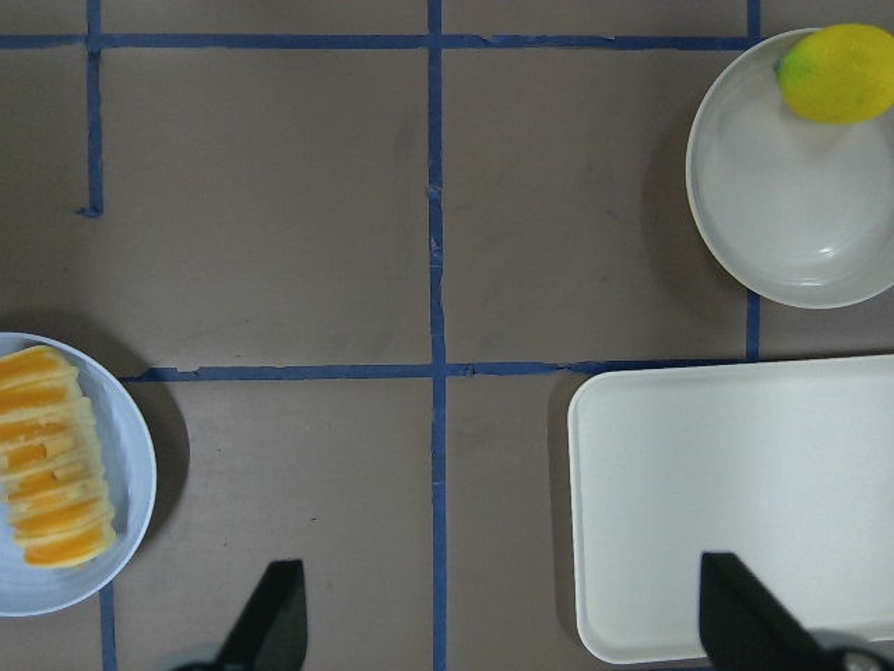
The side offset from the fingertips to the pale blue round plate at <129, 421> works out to 24.1 cm left.
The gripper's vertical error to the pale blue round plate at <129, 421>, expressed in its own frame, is 3.2 cm down.
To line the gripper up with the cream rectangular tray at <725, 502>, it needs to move 19.1 cm right.
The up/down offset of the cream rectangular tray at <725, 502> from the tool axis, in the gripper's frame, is 9.8 cm down.
